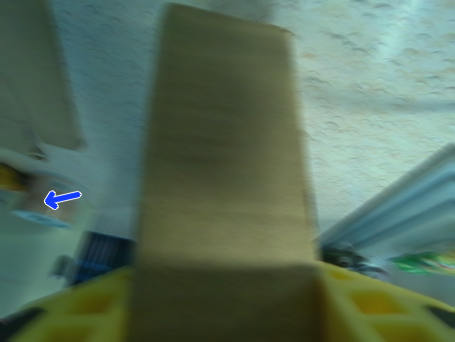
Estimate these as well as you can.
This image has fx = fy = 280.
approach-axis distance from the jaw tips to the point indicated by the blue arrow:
25.9 centimeters.
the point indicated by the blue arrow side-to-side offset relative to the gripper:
Left by 25.6 centimeters.
